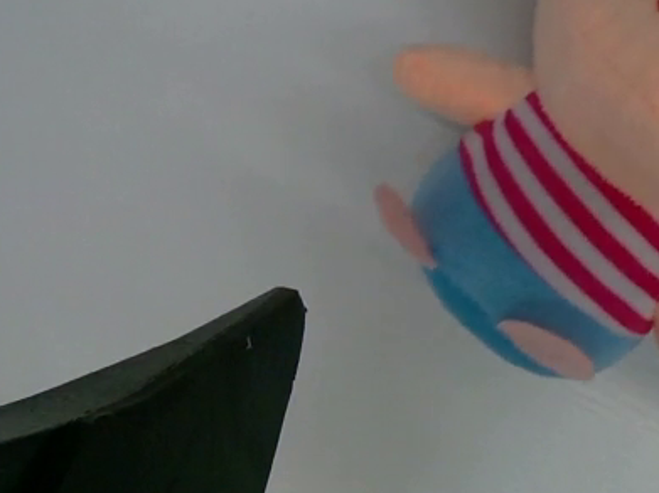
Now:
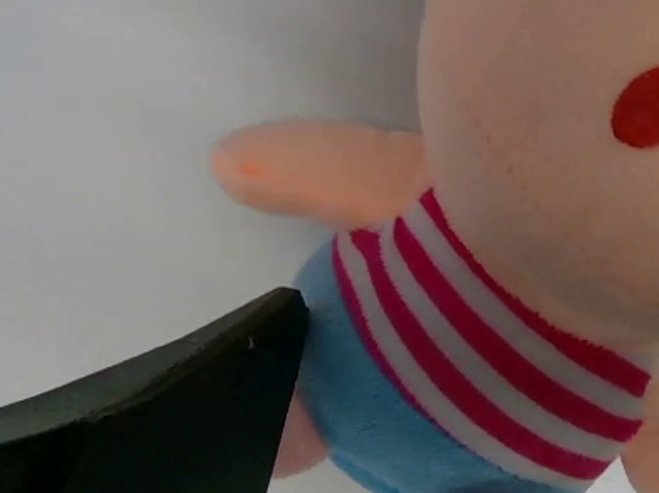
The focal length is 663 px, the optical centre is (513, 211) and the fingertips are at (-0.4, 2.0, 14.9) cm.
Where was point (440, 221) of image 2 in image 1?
[538, 108]
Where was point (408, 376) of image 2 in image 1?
[499, 211]
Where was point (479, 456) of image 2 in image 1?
[542, 278]
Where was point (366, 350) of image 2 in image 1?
[472, 194]
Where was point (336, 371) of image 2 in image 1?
[450, 209]
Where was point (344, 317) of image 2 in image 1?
[460, 174]
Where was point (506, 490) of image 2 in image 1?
[558, 310]
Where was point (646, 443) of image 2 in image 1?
out of view
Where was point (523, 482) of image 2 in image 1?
[572, 306]
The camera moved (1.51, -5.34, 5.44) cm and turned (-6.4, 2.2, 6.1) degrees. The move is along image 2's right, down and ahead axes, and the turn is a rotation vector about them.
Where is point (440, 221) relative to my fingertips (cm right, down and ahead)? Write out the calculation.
Match in image 1: (538, 108)
Lens distortion: small
Corrected for the turn = (538, 108) rotated by (6.4, -2.2, -6.1) degrees = (497, 30)
Disparity in y = 30 - 221 = -191 px
Pixels from centre = 30 - 211 = -181 px
Depth = (focal length × move down - pixels from centre × move ahead) / disparity = (663 × (-5.34) - (-181) × 5.44) / (-191) = (-3540.42 - (-984.64)) / (-191) = -2555.78 / (-191) = 13.4 cm
Right of the camera = (x - centre x) × depth / focal length = (440 - 513) × 13.4 / 663 = -1.5 cm
Down from the camera = (y - centre y) × depth / focal length = (221 - 211) × 13.4 / 663 = 0.2 cm
From the fingertips = (right, down, depth) - fingertips = (-1.5, 0.2, 13.4) - (-0.4, 2.0, 14.9) = (-1.1, -1.8, -1.5) cm
Between the fingers? no
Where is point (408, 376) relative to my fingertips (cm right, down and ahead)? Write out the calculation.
Match in image 1: (499, 211)
Lens distortion: small
Corrected for the turn = (499, 211) rotated by (6.4, -2.2, -6.1) degrees = (469, 140)
Disparity in y = 140 - 376 = -236 px
Pixels from centre = 140 - 211 = -71 px
Depth = (focal length × move down - pixels from centre × move ahead) / disparity = (663 × (-5.34) - (-71) × 5.44) / (-236) = (-3540.42 - (-386.24)) / (-236) = -3154.18 / (-236) = 13.4 cm
Right of the camera = (x - centre x) × depth / focal length = (408 - 513) × 13.4 / 663 = -2.1 cm
Down from the camera = (y - centre y) × depth / focal length = (376 - 211) × 13.4 / 663 = 3.3 cm
From the fingertips = (right, down, depth) - fingertips = (-2.1, 3.3, 13.4) - (-0.4, 2.0, 14.9) = (-1.7, 1.3, -1.5) cm
Between the fingers? yes
